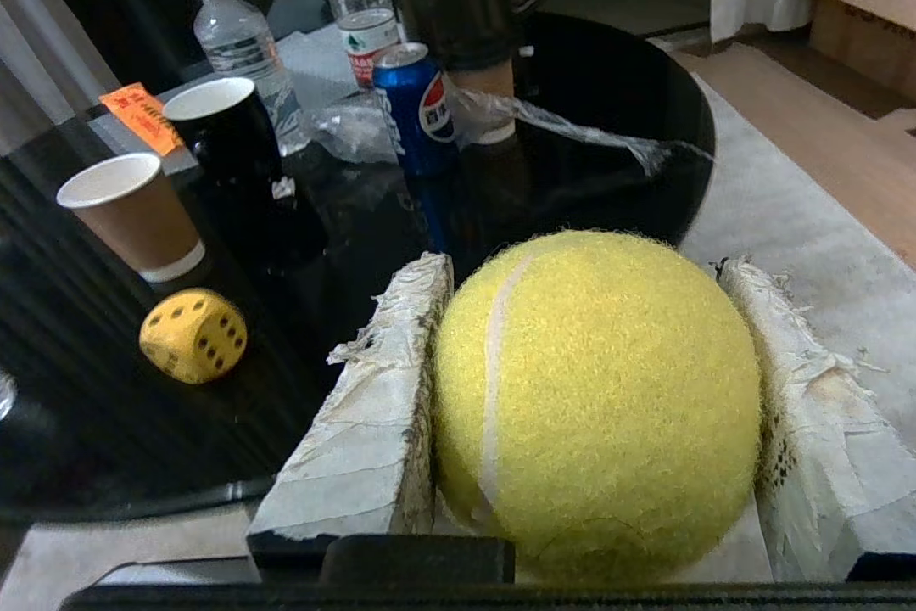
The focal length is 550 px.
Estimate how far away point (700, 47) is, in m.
1.750
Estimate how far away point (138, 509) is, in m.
0.336
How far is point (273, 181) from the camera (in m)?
0.597
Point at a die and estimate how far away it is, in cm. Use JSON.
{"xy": [192, 336], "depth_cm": 38.1}
